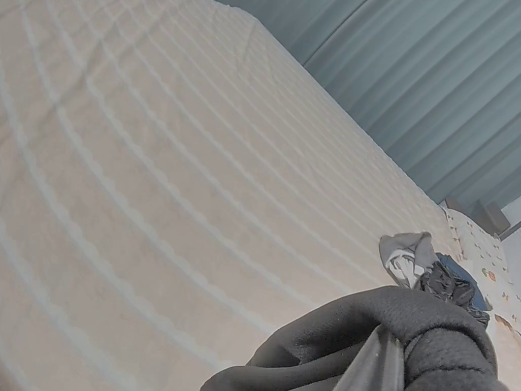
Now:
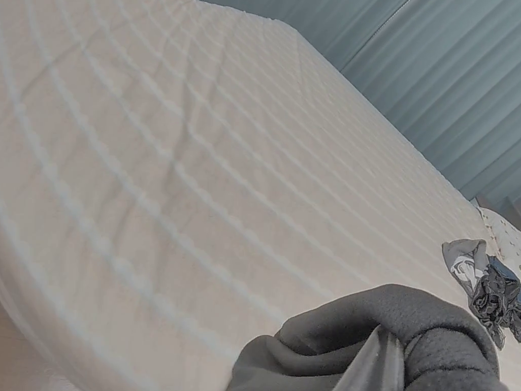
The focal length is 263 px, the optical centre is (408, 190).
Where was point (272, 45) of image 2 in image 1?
[220, 26]
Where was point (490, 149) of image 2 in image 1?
[459, 148]
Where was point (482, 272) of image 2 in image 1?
[423, 269]
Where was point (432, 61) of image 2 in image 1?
[398, 55]
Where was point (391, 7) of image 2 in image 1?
out of view
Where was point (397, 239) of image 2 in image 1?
[312, 222]
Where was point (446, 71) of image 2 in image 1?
[413, 65]
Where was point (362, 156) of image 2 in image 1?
[294, 135]
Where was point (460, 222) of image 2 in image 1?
[415, 219]
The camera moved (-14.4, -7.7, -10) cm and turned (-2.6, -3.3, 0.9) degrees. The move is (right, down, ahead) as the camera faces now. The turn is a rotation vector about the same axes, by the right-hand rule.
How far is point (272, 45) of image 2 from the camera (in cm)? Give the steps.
Match in image 1: (220, 26)
Lens distortion: too large to triangulate
Estimated depth ≈ 85.1 cm
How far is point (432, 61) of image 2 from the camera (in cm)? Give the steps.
Match in image 1: (398, 55)
Lens distortion: too large to triangulate
Estimated depth ≈ 159.7 cm
